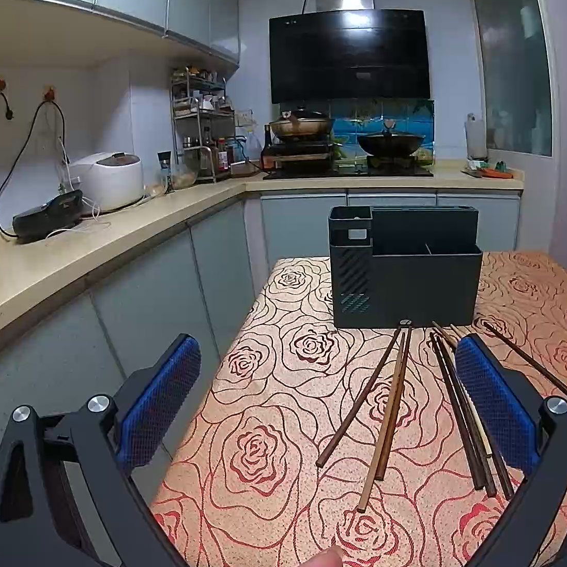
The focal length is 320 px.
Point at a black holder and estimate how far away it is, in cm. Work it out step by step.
Location: (402, 262)
Edge pixels: (405, 207), (405, 319)
Size in the image = 319 − 207 = 112 px
True size ≈ 15.9 cm
Depth = focal length × true size / size in the image = 320 × 15.9 / 112 = 45.4 cm
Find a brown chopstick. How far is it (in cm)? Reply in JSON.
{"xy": [367, 388], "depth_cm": 33.0}
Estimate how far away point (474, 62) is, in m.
1.459
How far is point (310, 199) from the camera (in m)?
1.305
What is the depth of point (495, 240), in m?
1.246
